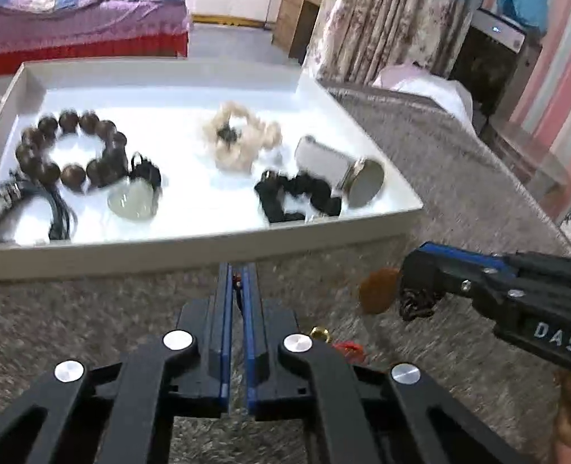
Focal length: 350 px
What's the depth to the spot at pixel (106, 326)? No need to be exact.
=> About 16 cm
What's the depth to the spot at pixel (473, 401)? No need to be exact.
=> About 20 cm
What's the depth to the spot at pixel (52, 94)? No need to be exact.
=> About 28 cm
What's the depth to the spot at pixel (256, 3)? No need to be exact.
=> About 305 cm
What's the depth to the spot at pixel (266, 87)? No need to be exact.
=> About 39 cm
